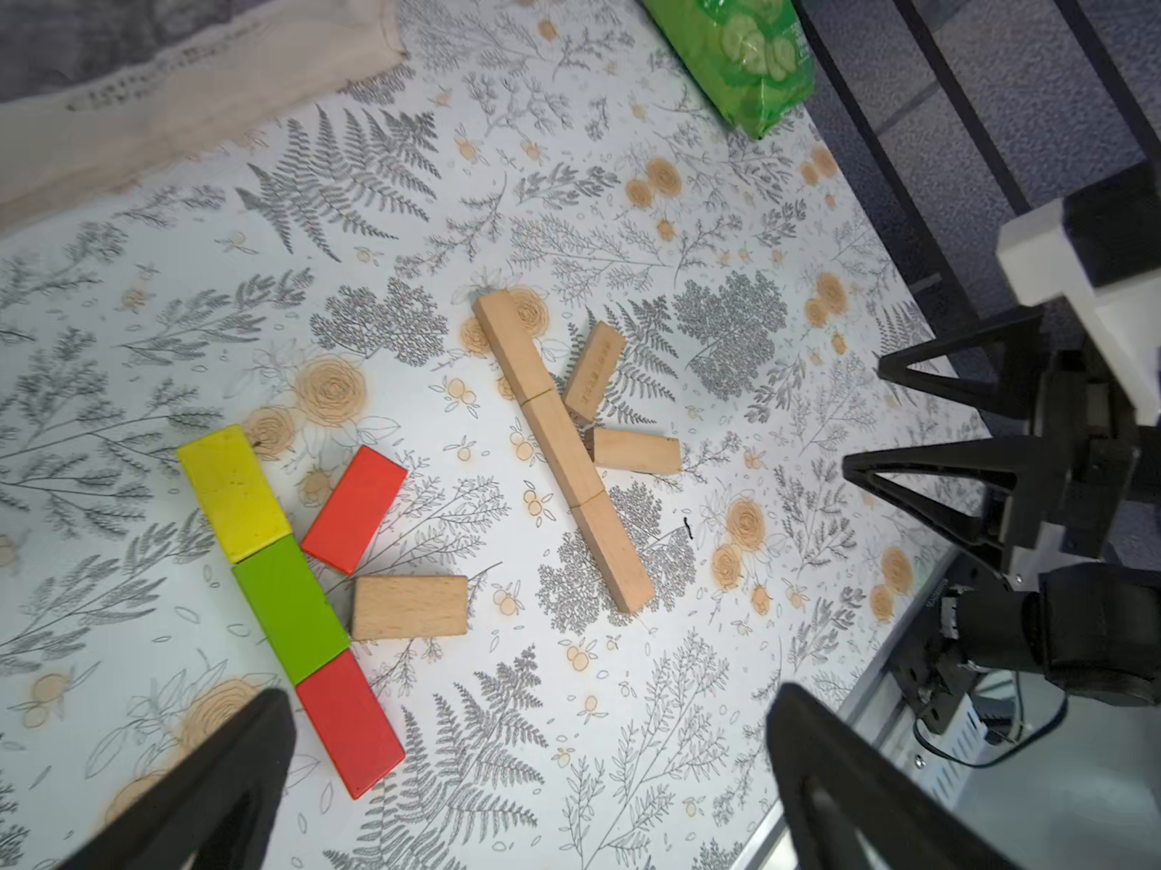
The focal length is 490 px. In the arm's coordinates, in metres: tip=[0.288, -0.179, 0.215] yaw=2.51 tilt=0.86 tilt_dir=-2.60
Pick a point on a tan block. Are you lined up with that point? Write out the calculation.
Tan block: at (402, 608)
Going straight down, the gripper lands at: (381, 641)
Gap right in the picture ~ 0.009 m
Gap up in the picture ~ 0.015 m
Picture right, in the arm's axes = (cos(yaw), sin(yaw)) = (cos(2.51), sin(2.51)) = (-0.807, 0.590)
Picture up, in the arm's axes = (-sin(yaw), cos(yaw)) = (-0.590, -0.807)
Move = gap right * picture right + gap up * picture up = 0.009 * (-0.807, 0.590) + 0.015 * (-0.590, -0.807) = (-0.016, -0.007) m
Target = tip + move = (0.288, -0.179) + (-0.016, -0.007) = (0.272, -0.186) m
Length of the move = sqrt((-0.016)**2 + (-0.007)**2) = 0.017 m
Lined up (within 0.02 m)? 0.017 < 0.02, so yes
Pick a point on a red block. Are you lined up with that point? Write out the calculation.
Red block: at (349, 720)
Going straight down, the gripper lands at: (381, 641)
Gap right in the picture ~ -0.012 m
Gap up in the picture ~ -0.032 m
Picture right, in the arm's axes = (cos(yaw), sin(yaw)) = (cos(2.51), sin(2.51)) = (-0.807, 0.590)
Picture up, in the arm's axes = (-sin(yaw), cos(yaw)) = (-0.590, -0.807)
Move = gap right * picture right + gap up * picture up = -0.012 * (-0.807, 0.590) + (-0.032) * (-0.590, -0.807) = (0.029, 0.019) m
Target = tip + move = (0.288, -0.179) + (0.029, 0.019) = (0.317, -0.160) m
Length of the move = sqrt(0.029**2 + 0.019**2) = 0.035 m
Lined up (within 0.02 m)? 0.035 >= 0.02, so no
